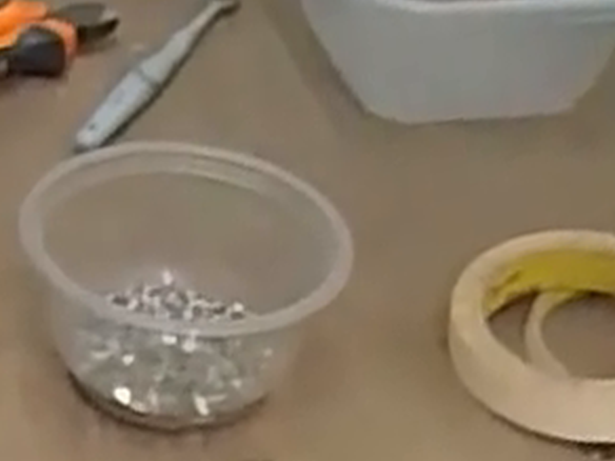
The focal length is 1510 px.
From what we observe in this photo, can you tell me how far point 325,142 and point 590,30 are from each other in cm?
13.7

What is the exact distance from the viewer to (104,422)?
1.747ft

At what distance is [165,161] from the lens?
1.891 ft

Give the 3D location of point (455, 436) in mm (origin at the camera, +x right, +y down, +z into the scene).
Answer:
(54, 76, 562)

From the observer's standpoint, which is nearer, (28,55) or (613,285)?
(613,285)

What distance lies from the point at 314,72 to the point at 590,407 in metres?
0.261

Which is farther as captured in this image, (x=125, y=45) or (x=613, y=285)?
(x=125, y=45)

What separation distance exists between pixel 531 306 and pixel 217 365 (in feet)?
0.457

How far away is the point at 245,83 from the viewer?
74.3 cm

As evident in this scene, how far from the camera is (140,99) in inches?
28.05

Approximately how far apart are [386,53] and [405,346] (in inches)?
7.95

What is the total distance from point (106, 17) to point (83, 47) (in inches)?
0.98

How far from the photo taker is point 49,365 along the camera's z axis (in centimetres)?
54.5

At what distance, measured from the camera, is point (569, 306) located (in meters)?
0.626

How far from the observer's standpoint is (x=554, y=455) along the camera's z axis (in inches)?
22.01

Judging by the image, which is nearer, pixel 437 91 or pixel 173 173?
pixel 173 173

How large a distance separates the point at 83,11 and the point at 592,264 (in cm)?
29.2

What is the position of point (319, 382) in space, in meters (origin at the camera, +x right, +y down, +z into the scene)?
(0.004, 0.057, 0.572)

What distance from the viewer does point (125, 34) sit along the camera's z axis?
2.493ft

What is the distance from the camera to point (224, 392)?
542 mm

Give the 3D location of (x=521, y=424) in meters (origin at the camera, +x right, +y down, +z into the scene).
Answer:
(0.078, 0.071, 0.563)
